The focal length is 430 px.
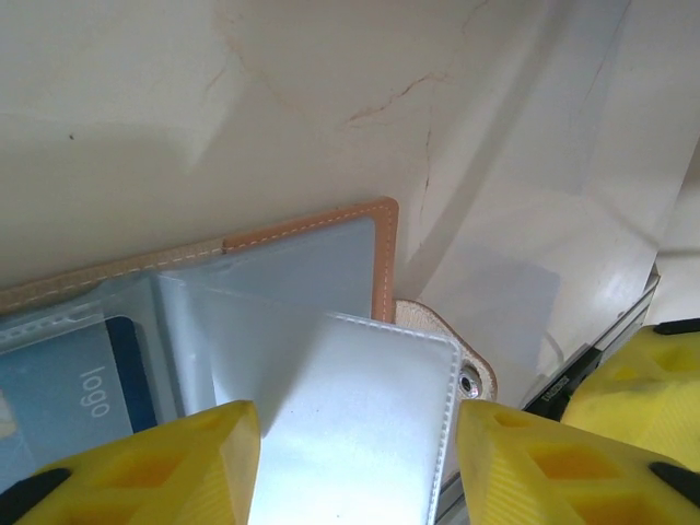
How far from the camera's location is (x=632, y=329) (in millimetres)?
531

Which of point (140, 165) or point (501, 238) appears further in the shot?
point (501, 238)

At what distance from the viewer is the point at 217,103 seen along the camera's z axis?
3.64 inches

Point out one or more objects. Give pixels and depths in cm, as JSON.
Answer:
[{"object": "silvery leaf", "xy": [361, 427], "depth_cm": 9.4}, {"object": "blue credit card", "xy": [103, 383], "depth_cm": 8.6}]

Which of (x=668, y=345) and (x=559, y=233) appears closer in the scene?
(x=668, y=345)

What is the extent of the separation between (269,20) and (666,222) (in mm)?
514

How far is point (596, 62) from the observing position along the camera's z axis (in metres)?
0.21

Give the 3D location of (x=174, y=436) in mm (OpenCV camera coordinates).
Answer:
(-31, 30, 74)

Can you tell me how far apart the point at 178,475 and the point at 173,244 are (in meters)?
0.05

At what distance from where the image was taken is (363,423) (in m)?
0.09

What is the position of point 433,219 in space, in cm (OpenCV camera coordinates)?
(3.1, -1.6, 16.2)

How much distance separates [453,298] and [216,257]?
0.12 metres

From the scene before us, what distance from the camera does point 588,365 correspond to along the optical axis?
0.40m

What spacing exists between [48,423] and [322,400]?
2.08 inches

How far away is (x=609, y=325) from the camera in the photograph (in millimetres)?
437

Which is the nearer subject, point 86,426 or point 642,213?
point 86,426

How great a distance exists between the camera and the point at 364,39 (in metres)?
0.11

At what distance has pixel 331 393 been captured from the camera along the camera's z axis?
9.4 cm
